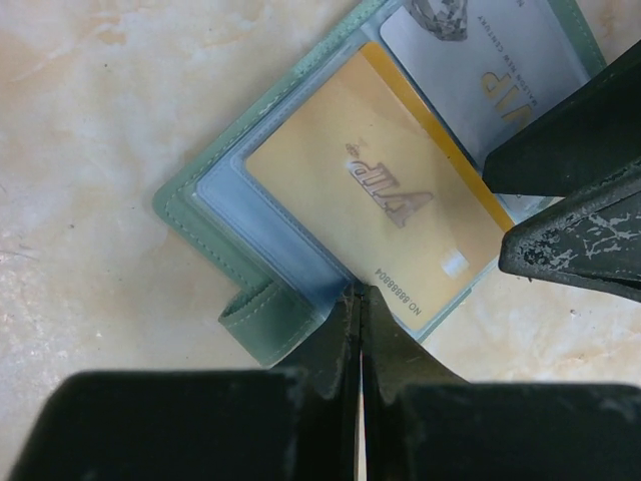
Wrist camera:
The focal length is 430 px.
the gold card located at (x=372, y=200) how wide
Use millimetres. 55
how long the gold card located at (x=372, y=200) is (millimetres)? 85
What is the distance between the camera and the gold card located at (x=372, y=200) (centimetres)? 14.0
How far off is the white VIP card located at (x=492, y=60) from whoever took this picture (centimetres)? 15.0
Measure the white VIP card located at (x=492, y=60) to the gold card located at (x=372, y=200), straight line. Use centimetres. 6.6
